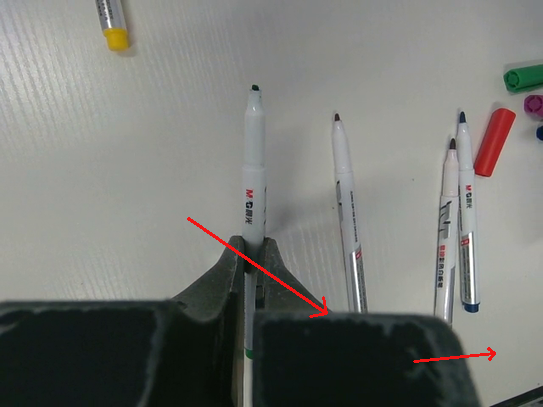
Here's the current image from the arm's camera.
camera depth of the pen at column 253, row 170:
12.6 cm
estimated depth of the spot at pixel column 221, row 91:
17.2 cm
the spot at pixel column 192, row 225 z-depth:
18.1 cm
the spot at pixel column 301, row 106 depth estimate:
18.2 cm
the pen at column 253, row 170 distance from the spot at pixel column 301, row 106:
7.3 cm
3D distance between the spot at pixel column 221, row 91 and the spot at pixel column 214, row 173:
4.2 cm
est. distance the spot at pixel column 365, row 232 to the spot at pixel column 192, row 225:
10.4 cm
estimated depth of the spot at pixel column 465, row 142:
20.4 cm
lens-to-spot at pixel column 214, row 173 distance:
17.9 cm
